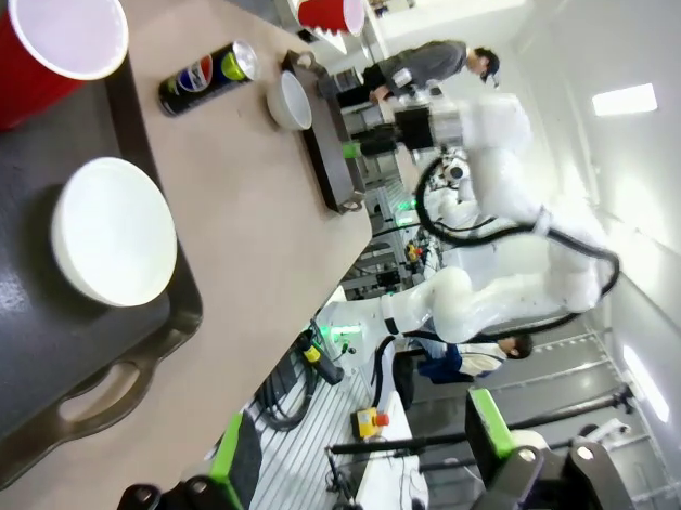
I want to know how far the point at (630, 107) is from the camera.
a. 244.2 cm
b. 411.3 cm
a
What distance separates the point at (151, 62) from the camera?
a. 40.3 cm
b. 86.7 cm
a
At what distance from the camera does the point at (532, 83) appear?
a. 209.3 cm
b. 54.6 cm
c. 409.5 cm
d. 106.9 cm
c
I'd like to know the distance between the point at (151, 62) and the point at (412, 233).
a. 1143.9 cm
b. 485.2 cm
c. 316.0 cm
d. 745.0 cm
c
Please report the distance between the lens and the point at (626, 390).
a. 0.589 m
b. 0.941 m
a
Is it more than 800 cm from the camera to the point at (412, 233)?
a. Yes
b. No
b
